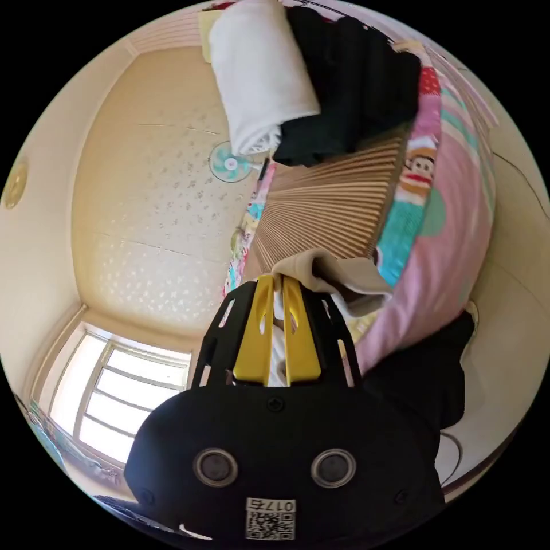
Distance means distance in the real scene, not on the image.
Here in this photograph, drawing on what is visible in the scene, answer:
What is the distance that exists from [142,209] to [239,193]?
1.185 m

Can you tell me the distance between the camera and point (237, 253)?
1.557 meters

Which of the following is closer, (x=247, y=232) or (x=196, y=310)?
(x=247, y=232)

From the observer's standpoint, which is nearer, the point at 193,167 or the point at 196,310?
the point at 193,167

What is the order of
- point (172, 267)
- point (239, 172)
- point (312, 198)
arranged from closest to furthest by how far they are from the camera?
point (312, 198) < point (239, 172) < point (172, 267)

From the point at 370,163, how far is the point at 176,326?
3.078 metres

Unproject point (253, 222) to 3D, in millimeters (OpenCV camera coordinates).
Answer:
(-191, -483, 1269)

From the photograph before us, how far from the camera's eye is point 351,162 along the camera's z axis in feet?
0.939

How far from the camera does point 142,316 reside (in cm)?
213.6

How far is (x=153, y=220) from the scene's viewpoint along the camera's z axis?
1498mm

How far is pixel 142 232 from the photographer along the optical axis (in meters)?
1.523

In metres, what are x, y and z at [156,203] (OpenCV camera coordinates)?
(-1.369, -0.880, 1.404)

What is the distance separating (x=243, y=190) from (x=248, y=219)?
0.410 meters

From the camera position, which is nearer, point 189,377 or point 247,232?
point 247,232

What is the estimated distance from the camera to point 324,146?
219 millimetres

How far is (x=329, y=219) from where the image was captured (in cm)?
34.8

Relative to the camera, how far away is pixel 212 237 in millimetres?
1807

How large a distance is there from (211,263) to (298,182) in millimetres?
1709

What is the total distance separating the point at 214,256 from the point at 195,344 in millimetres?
1667

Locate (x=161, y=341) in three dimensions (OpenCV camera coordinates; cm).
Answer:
(-198.6, 105.2, 225.8)

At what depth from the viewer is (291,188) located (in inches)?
24.17

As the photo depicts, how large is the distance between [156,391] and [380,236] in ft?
10.158

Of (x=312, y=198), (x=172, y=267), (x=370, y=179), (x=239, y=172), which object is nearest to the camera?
(x=370, y=179)
